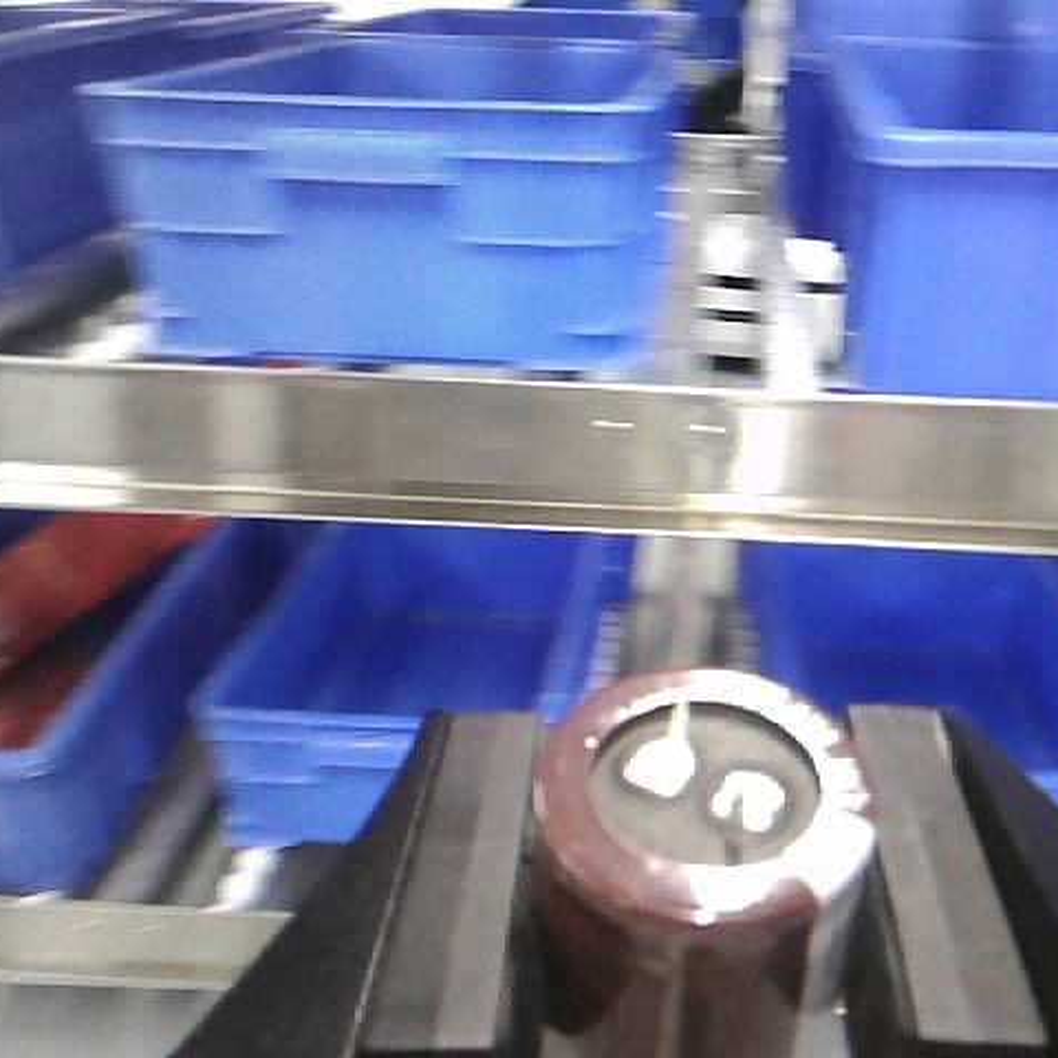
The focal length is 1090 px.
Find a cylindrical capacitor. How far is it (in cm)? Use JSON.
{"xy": [702, 805], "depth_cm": 9.6}
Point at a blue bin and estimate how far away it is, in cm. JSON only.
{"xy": [970, 633], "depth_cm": 109.9}
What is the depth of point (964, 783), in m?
0.102
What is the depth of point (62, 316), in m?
0.813
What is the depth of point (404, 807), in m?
0.096
